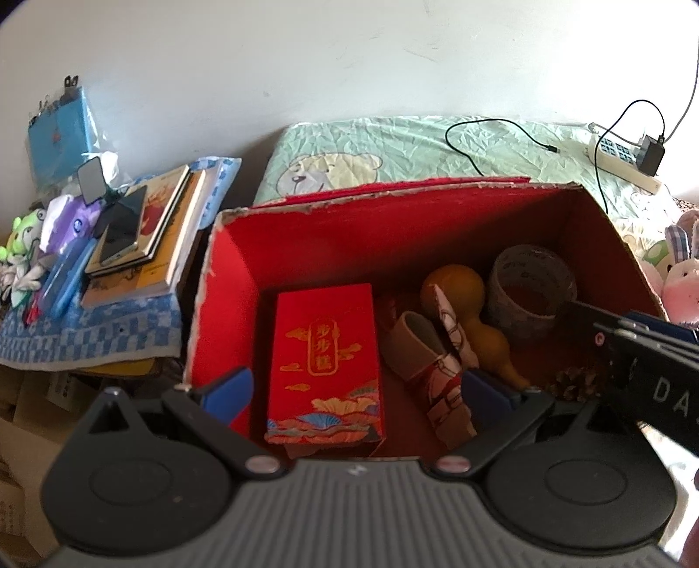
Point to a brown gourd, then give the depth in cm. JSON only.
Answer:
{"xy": [462, 301], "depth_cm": 25.1}

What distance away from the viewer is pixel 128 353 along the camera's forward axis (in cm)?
31.2

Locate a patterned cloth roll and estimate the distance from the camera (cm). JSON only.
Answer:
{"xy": [441, 384], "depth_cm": 22.0}

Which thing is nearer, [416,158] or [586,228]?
[586,228]

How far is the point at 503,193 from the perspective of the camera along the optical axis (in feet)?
0.723

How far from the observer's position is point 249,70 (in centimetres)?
46.4

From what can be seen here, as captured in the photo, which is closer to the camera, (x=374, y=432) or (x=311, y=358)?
(x=374, y=432)

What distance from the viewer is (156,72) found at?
42.7cm

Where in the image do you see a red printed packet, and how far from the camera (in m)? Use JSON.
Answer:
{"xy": [325, 363], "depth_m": 0.233}

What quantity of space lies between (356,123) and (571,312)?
535mm

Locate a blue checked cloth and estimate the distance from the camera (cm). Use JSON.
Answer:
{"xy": [87, 332], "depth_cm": 33.1}

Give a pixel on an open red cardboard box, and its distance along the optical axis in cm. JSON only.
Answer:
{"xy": [227, 279], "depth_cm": 21.4}

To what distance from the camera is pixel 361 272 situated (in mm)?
277

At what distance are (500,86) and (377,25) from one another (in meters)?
0.255

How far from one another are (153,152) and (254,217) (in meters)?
0.580

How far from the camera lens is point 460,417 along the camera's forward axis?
20.6 cm

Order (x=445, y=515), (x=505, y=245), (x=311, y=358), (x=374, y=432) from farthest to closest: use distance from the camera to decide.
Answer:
(x=505, y=245), (x=311, y=358), (x=374, y=432), (x=445, y=515)

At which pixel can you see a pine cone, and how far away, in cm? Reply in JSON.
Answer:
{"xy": [576, 382], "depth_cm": 20.9}

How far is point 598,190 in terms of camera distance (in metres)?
0.404

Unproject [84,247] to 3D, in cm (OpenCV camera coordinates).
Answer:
(-47.1, -7.1, 40.6)

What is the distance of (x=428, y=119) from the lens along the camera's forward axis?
537 millimetres

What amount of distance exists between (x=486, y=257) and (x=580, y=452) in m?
0.241

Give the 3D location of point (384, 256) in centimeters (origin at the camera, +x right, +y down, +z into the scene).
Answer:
(2.0, -2.7, 26.4)
